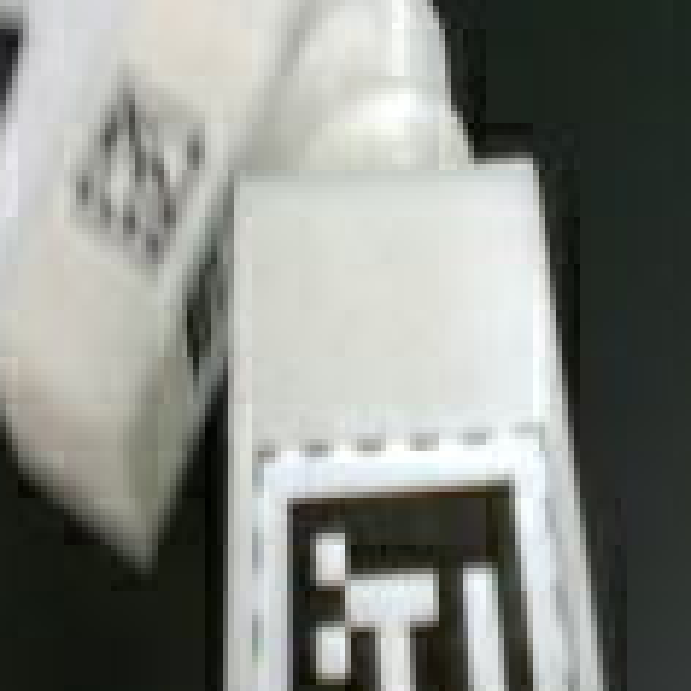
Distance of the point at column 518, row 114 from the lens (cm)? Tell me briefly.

The depth is 21.2 cm.

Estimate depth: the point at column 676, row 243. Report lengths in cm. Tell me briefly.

About 20.3 cm from the camera.

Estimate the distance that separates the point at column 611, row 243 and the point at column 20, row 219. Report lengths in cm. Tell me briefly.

Close to 12.6 cm.

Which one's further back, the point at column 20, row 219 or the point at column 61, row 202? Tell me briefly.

The point at column 20, row 219, I'd say.

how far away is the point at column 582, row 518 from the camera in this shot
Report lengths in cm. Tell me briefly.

Estimated at 18.4 cm.

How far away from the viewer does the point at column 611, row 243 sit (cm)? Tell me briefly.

About 20.3 cm from the camera.

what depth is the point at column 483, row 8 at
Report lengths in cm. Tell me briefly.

It's about 22.0 cm away.

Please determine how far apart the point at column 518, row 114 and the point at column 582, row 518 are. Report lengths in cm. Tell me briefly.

Roughly 5.7 cm.

